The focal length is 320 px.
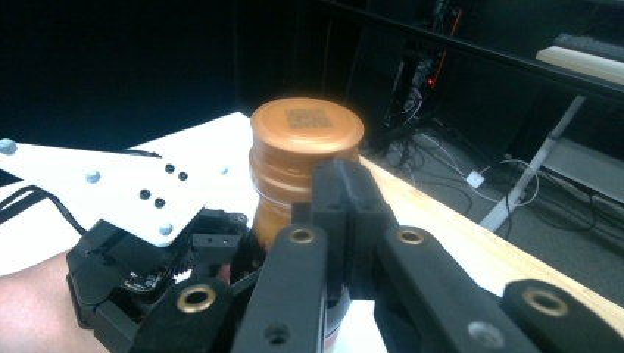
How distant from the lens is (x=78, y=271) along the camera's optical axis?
13.1 cm

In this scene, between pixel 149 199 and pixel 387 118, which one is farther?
pixel 387 118

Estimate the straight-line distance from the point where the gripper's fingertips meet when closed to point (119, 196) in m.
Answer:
0.083

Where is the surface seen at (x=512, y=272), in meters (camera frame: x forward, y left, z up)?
(0.391, -0.248, -0.119)

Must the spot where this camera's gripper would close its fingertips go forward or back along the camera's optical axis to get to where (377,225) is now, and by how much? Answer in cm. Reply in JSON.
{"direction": "back", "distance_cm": 3.5}

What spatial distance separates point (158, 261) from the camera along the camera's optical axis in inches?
5.96

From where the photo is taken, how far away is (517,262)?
1.331 ft

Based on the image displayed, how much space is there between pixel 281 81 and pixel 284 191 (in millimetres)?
1417

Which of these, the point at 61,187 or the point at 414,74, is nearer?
the point at 61,187

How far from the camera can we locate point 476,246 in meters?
0.419

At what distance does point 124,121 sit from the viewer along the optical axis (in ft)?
3.453

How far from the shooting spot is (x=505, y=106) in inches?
60.14

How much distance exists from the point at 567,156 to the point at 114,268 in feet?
5.506

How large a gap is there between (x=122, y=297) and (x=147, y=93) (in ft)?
3.583

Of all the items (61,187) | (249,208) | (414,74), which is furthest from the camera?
(414,74)

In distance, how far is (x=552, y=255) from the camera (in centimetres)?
134.4

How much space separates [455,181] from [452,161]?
0.191 metres

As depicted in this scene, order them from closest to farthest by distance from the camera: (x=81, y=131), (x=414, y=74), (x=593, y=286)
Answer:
(x=81, y=131), (x=593, y=286), (x=414, y=74)

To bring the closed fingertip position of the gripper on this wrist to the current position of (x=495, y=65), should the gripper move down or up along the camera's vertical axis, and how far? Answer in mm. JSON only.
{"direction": "up", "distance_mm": 314}

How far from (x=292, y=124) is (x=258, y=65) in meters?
1.309

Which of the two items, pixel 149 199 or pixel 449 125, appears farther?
pixel 449 125

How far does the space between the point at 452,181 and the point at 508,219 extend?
310 mm

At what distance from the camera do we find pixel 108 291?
12.9 cm

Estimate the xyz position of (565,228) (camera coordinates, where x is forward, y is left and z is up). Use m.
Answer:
(1.485, -1.190, -0.246)

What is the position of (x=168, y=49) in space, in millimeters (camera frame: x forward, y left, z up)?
(1043, 469, 417)

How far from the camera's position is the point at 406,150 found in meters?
1.832

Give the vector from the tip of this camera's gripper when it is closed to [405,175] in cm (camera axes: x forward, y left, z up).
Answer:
(153.7, -47.5, 0.9)
